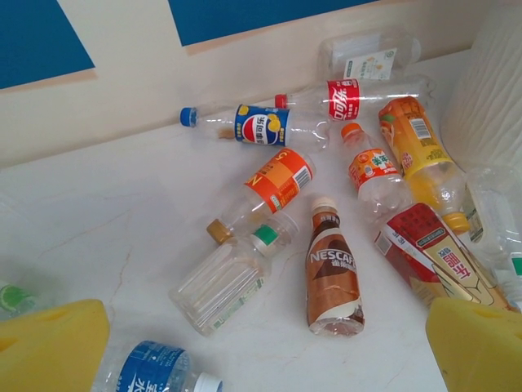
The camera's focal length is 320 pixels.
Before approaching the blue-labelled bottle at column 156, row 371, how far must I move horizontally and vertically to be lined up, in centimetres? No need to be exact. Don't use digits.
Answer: Ten centimetres to the left; twenty centimetres down.
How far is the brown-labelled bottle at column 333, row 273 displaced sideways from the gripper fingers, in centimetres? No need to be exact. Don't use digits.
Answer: Seven centimetres to the right.
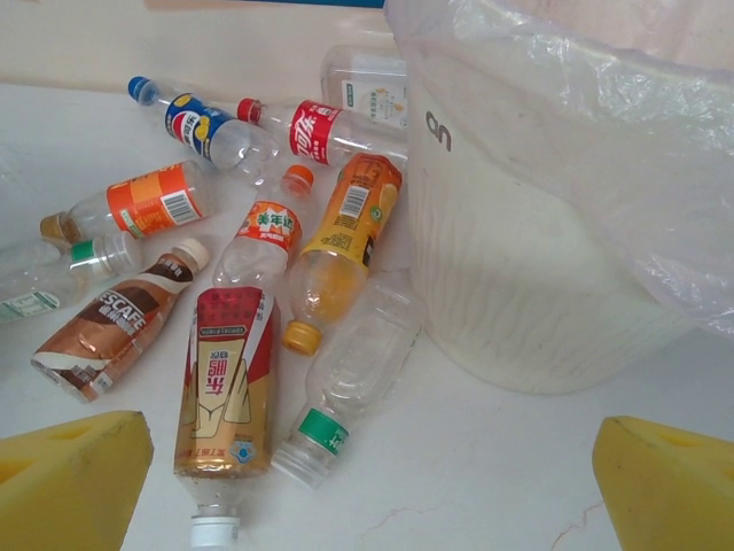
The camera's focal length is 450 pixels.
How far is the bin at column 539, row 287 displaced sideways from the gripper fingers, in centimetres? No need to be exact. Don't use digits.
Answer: Nine centimetres to the right.
